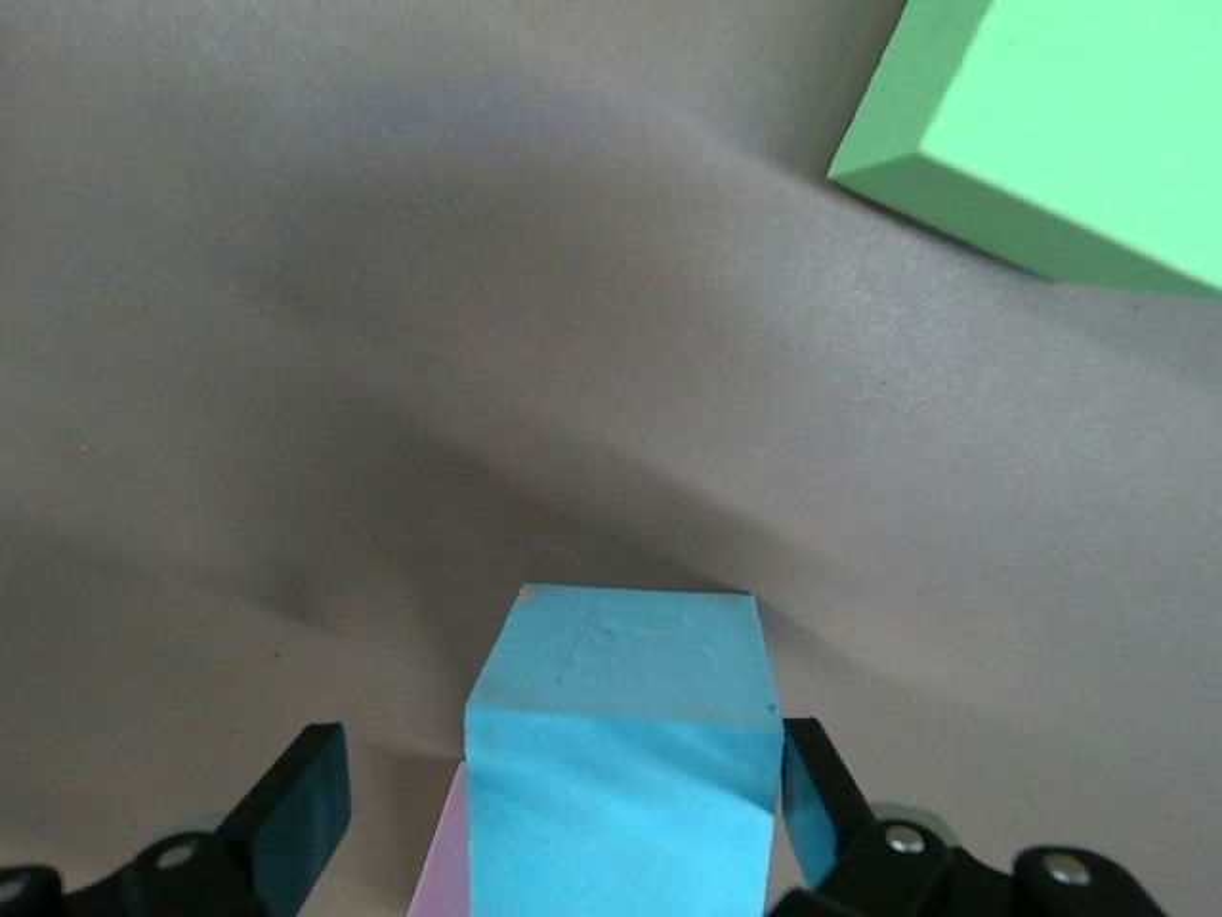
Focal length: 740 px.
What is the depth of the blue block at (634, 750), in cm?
13.4
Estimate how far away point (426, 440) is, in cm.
18.5
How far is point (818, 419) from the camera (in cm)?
17.6
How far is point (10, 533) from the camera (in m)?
0.202
